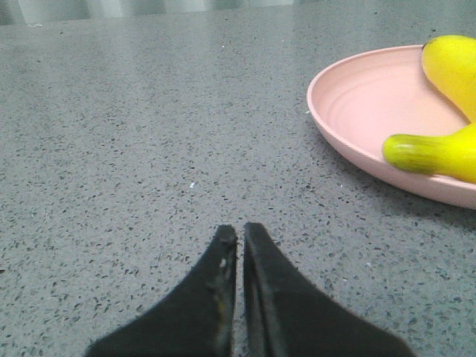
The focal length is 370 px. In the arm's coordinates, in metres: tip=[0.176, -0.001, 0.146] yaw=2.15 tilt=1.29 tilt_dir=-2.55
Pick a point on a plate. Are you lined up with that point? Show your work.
Plate: at (372, 111)
Spot straight below the gripper: (238, 334)
Offset right in the image ≈ 0.101 m
Offset up in the image ≈ 0.169 m
Image right, in the arm's axes = (cos(yaw), sin(yaw)) = (cos(2.15), sin(2.15)) = (-0.547, 0.837)
Image up, in the arm's axes = (-sin(yaw), cos(yaw)) = (-0.837, -0.547)
Move = offset right × image right + offset up × image up = 0.101 × (-0.547, 0.837) + 0.169 × (-0.837, -0.547) = (-0.197, -0.008) m
New position = tip + move = (0.176, -0.001) + (-0.197, -0.008) = (-0.021, -0.009) m
Length of the move = √((-0.197)² + (-0.008)²) = 0.197 m
Lined up (within 0.02 m)? 0.197 ≥ 0.02, so no
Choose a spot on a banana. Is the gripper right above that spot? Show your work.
Banana: at (439, 152)
Spot straight below the gripper: (238, 334)
Offset right in the image ≈ 0.088 m
Offset up in the image ≈ 0.058 m
Image right, in the arm's axes = (cos(yaw), sin(yaw)) = (cos(2.15), sin(2.15)) = (-0.547, 0.837)
Image up, in the arm's axes = (-sin(yaw), cos(yaw)) = (-0.837, -0.547)
Move = offset right × image right + offset up × image up = 0.088 × (-0.547, 0.837) + 0.058 × (-0.837, -0.547) = (-0.097, 0.042) m
New position = tip + move = (0.176, -0.001) + (-0.097, 0.042) = (0.079, 0.041) m
Length of the move = √((-0.097)² + 0.042²) = 0.106 m
Lined up (within 0.02 m)? 0.106 ≥ 0.02, so no
